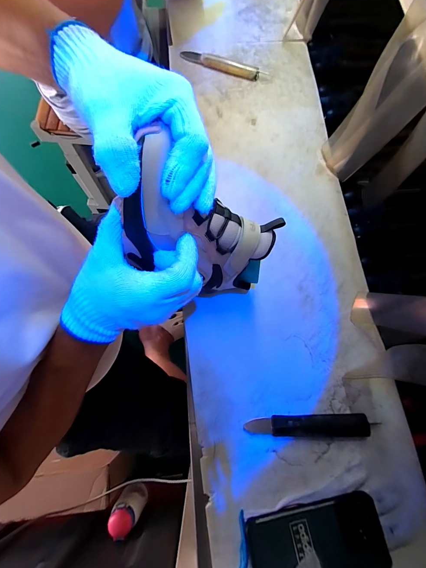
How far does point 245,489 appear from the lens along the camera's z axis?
347mm

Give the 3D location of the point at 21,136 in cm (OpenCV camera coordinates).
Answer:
(-58.4, -45.2, 80.6)

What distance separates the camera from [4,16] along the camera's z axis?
223mm

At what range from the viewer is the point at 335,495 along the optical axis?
0.34 metres

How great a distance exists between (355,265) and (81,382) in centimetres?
43.3

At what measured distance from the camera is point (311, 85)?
52.9 centimetres

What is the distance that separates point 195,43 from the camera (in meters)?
0.54

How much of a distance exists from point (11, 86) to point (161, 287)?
0.87 m

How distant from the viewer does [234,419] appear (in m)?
0.37

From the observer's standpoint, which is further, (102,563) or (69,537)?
(69,537)

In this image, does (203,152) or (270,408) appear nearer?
(203,152)

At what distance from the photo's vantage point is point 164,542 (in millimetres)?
629

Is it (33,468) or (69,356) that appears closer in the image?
(69,356)

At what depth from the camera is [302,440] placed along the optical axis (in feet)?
1.20

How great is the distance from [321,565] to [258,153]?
59.6cm

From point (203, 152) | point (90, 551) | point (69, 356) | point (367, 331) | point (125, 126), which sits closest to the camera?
point (125, 126)

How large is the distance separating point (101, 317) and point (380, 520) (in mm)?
427

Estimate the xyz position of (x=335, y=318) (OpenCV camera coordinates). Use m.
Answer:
(0.192, 0.054, 0.410)

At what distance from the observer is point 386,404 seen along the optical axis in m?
0.38

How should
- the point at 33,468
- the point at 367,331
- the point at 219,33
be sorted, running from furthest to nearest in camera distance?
the point at 219,33 → the point at 367,331 → the point at 33,468

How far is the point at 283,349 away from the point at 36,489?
815 millimetres

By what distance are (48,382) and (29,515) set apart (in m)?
0.68

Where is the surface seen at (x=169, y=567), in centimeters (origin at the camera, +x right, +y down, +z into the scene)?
(-8.9, 58.0, 54.4)
